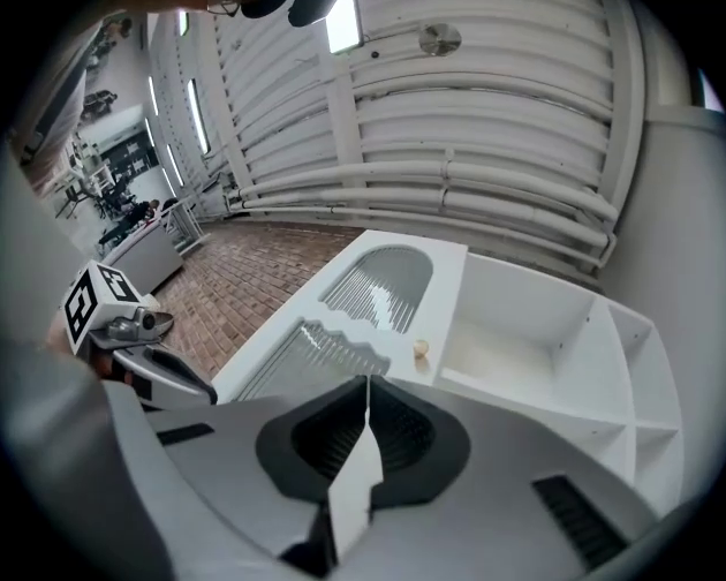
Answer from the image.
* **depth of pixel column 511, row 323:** 16.5 in
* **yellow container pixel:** Not found
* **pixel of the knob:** column 420, row 349
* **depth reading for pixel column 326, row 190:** 49.3 in
